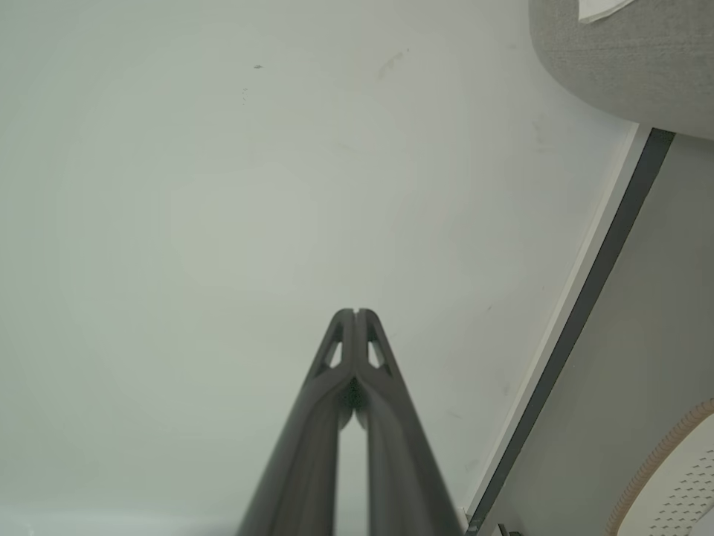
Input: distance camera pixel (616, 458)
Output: 56.9 cm.
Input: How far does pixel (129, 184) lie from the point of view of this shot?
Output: 52.5 cm.
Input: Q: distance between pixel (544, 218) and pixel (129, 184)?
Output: 62.2 cm.
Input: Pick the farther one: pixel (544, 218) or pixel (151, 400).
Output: Pixel (151, 400).
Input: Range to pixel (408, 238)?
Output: 57.8 cm.
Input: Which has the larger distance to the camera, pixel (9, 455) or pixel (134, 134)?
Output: Pixel (9, 455).
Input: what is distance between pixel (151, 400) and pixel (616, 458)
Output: 85.5 cm.
